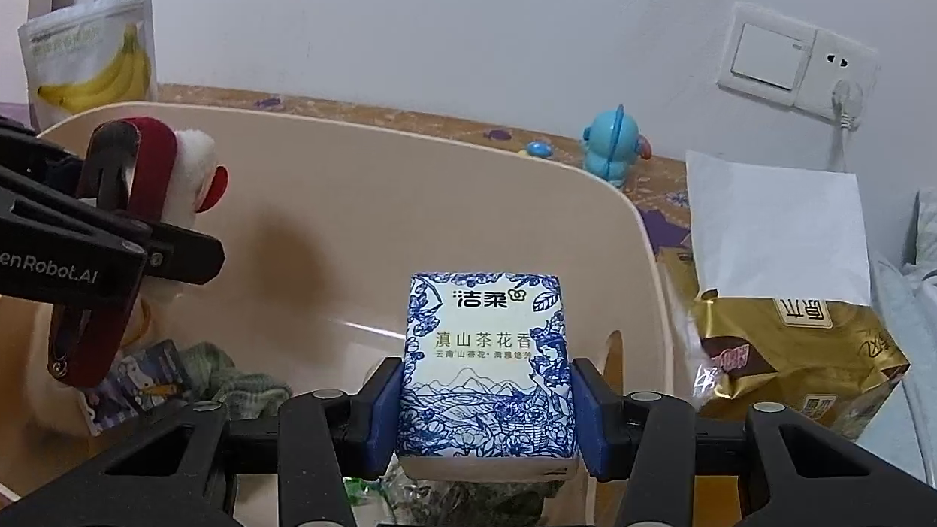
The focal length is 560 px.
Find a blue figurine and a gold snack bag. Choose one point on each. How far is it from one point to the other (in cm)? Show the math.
Blue figurine: pixel (612, 140), depth ≈ 45.9 cm
Gold snack bag: pixel (829, 360), depth ≈ 23.9 cm
Gap across the image ≈ 15.9 cm
Depth gap = 45.9 - 23.9 = 22.0 cm
Distance = √(gap across the image² + depth gap²) = √(15.9² + 22.0²) = 27.1 cm
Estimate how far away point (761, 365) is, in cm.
23.2
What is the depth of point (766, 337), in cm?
24.3
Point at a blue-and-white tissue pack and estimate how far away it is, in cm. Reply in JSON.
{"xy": [487, 401], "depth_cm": 12.9}
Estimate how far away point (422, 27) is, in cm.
53.0
